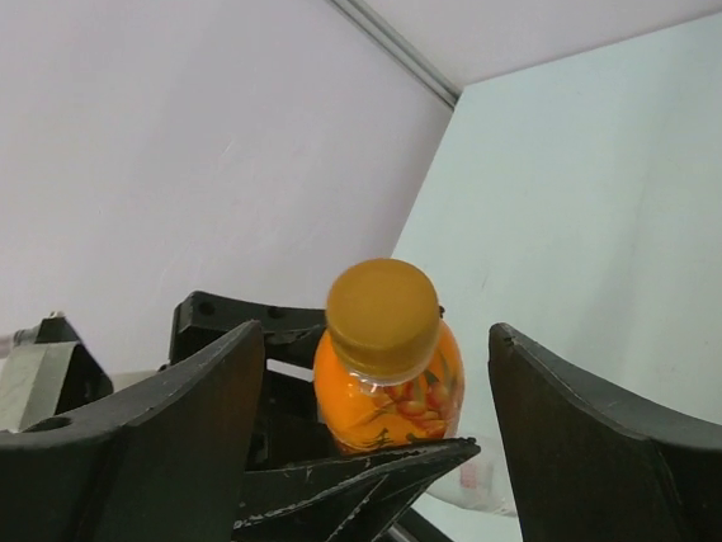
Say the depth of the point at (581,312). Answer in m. 0.558 m
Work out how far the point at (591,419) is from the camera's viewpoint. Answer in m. 0.077 m
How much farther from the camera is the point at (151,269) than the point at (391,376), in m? 0.585 m
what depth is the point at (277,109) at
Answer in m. 0.832 m
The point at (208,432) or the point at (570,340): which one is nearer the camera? the point at (208,432)
